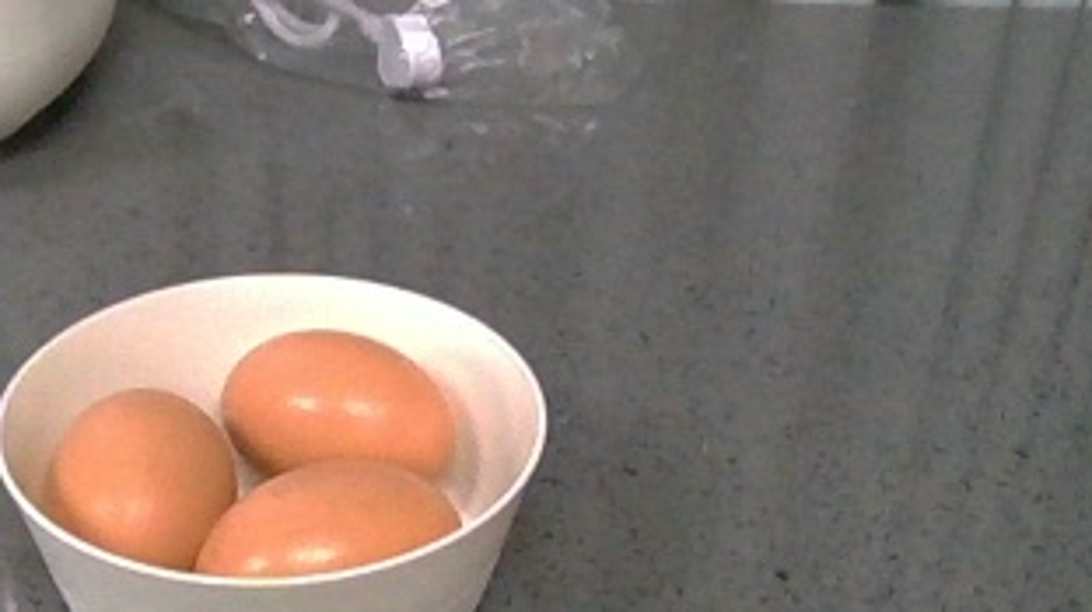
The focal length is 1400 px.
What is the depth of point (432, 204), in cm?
50.6
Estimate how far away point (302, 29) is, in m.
0.638
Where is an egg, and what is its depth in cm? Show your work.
Location: (145, 463)
Edges: (67, 428), (216, 521)
Size in the image = sqrt((216 - 67)**2 + (521 - 428)**2) = 176 px
True size ~ 3.9 cm
Distance = focal length * true size / size in the image = 1400 * 3.9 / 176 = 31.0 cm
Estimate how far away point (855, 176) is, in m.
0.530
